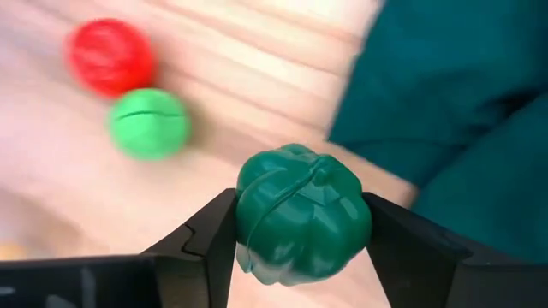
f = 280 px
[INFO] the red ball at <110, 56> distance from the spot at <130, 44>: 15 millimeters
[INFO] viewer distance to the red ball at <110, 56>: 179 millimeters
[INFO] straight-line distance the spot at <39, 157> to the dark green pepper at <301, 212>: 271 millimeters
